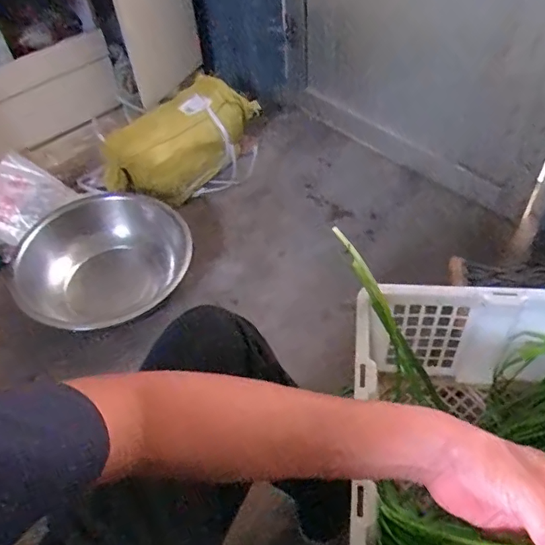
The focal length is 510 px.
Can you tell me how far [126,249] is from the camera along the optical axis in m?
1.15

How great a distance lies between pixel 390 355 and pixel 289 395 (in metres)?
0.30

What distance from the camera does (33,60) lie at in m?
1.06

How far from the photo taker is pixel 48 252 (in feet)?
3.69

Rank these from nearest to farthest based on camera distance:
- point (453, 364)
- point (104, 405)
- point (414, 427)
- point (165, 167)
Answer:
point (104, 405), point (414, 427), point (453, 364), point (165, 167)

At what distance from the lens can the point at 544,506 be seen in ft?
1.10

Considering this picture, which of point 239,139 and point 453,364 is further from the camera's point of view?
point 239,139

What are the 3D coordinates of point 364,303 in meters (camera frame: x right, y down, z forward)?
(0.099, 0.034, 0.549)

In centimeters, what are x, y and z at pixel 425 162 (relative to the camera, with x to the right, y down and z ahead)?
(38.6, -27.8, 128.8)

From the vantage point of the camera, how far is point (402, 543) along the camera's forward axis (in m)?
0.45

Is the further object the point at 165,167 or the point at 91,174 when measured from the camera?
the point at 91,174

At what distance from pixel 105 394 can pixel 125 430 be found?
0.03 m

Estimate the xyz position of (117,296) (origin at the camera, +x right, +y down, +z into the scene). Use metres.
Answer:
(-0.351, 0.054, 1.155)

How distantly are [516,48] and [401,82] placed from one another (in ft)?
1.00

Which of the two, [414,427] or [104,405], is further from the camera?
[414,427]

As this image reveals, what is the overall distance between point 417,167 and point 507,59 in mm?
350

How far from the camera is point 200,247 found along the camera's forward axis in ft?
4.03

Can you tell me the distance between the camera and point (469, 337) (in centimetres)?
59.5

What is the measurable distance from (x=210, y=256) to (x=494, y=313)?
771 millimetres

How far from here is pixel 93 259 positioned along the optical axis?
3.760ft

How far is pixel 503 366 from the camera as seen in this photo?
591 mm

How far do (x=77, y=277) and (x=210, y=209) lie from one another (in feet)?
1.15

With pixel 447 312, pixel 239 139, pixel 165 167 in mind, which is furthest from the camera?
pixel 239 139
